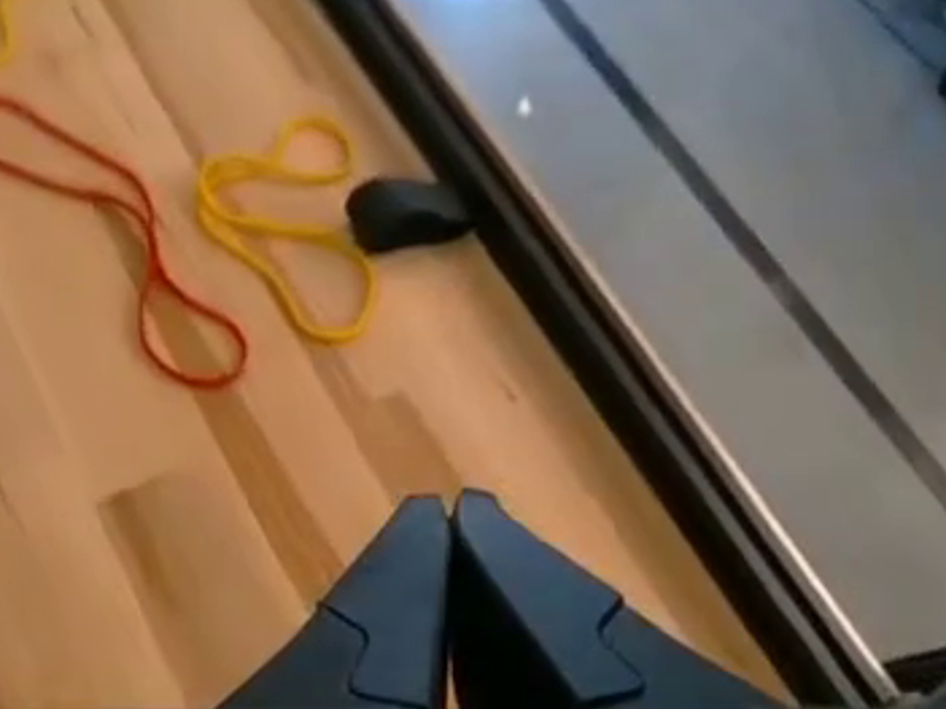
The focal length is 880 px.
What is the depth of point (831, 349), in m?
1.731
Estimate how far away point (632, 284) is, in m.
1.638
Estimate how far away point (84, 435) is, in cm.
27.4
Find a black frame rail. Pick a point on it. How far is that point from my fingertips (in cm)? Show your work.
Where the fingertips would meet: at (457, 529), depth: about 10.9 cm
Black frame rail: at (831, 675), depth: about 30.0 cm
Forward = object depth - fingertip depth = 30.0 - 10.9 = 19.1 cm
Right of the fingertips: about 14.8 cm
Down from the fingertips: about 8.4 cm
Distance = sqrt(forward^2 + right^2 + down^2) = sqrt(19.1^2 + 14.8^2 + 8.4^2) = 25.6 cm
